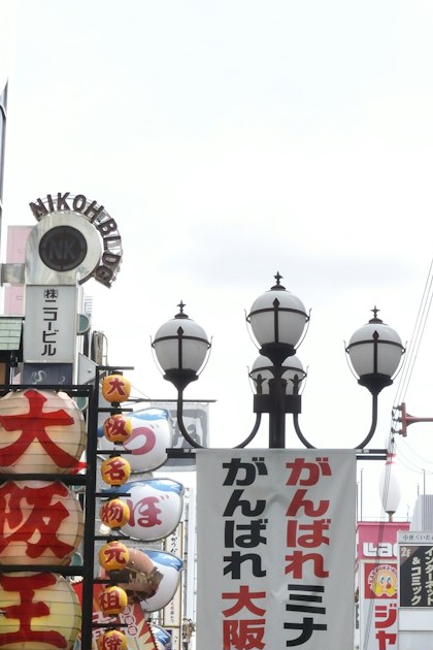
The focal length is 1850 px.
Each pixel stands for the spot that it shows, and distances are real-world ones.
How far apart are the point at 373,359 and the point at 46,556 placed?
1447 centimetres

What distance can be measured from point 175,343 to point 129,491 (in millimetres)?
26753

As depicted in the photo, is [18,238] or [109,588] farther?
[18,238]

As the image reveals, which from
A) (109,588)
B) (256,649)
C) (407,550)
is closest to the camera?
(256,649)

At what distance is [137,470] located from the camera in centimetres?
4086

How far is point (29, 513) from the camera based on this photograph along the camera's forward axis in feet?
98.4

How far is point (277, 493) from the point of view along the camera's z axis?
1602cm

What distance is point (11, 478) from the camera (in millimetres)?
30330

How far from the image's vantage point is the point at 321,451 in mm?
16086

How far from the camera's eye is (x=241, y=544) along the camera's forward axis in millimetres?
15919

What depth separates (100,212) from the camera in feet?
172

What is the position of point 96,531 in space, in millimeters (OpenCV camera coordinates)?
(-2383, 4094, 36584)

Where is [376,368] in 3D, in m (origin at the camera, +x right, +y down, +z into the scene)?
(1.43, 0.39, 16.47)

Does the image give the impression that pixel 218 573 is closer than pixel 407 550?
Yes

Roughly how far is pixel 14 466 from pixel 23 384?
2.31 m

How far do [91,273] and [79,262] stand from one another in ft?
4.73

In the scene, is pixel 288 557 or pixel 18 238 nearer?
pixel 288 557

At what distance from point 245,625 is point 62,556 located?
14.6 m

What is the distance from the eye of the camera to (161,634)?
57594 millimetres

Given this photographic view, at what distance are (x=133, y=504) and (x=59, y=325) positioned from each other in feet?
34.9

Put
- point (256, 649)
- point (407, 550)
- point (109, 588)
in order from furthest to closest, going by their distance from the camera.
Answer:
point (407, 550) → point (109, 588) → point (256, 649)

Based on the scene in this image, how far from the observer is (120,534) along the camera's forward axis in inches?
1587

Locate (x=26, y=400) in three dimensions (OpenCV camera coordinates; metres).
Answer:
(-3.15, 1.26, 30.72)
